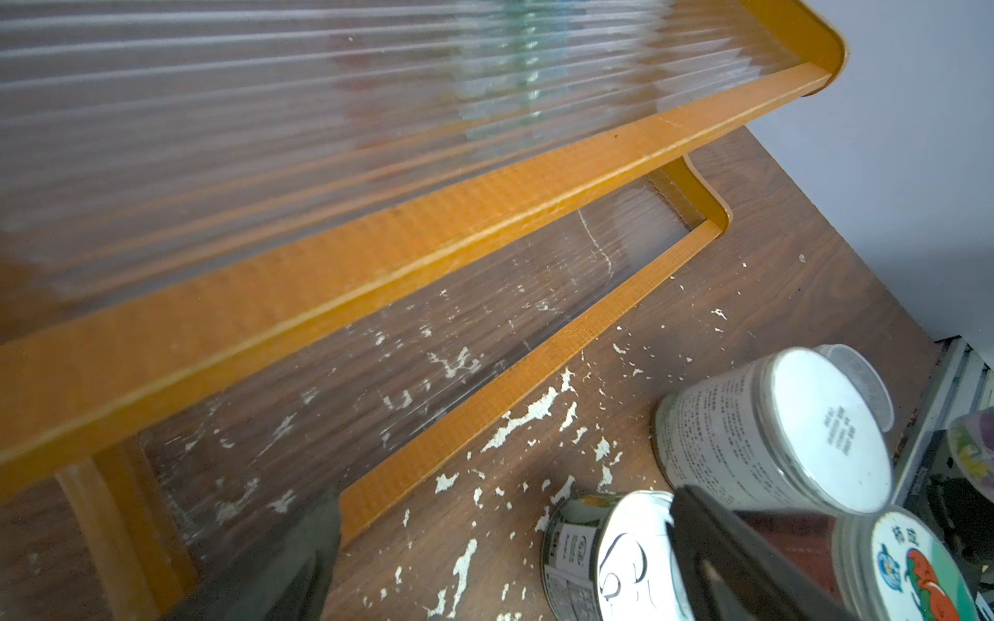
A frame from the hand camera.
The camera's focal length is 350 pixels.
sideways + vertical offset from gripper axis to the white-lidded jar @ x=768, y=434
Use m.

Right: 0.144 metres and down: 0.055 metres

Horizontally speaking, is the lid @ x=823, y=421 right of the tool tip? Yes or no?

Yes

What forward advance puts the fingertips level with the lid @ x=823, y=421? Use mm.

82 millimetres

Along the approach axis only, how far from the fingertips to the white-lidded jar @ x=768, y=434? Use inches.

3.0 inches

